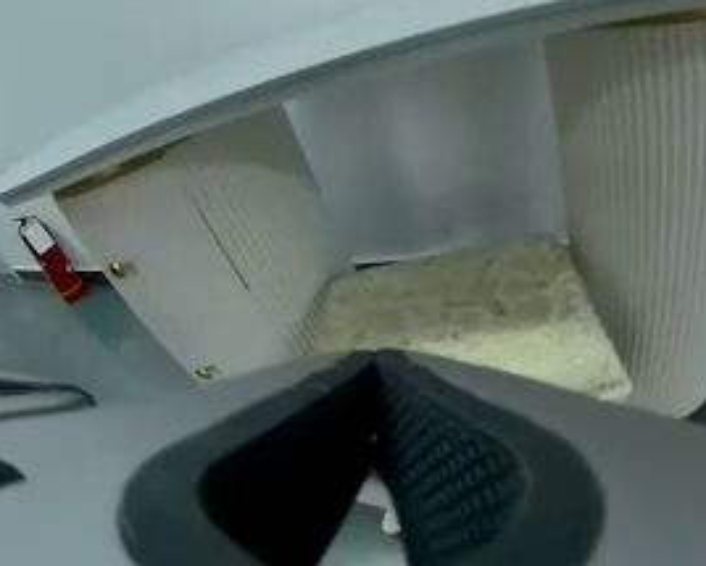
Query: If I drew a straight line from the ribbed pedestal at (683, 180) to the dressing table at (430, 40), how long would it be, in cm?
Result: roughly 29.5 cm
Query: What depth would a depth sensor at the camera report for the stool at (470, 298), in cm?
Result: roughly 47.9 cm
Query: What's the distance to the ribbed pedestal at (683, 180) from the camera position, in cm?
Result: roughly 31.3 cm
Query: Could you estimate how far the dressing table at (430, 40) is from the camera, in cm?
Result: roughly 23.7 cm
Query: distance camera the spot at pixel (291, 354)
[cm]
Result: roughly 69.5 cm
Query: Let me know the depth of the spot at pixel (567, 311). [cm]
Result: roughly 41.6 cm
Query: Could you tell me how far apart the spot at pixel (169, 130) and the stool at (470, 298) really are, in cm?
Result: roughly 37.6 cm
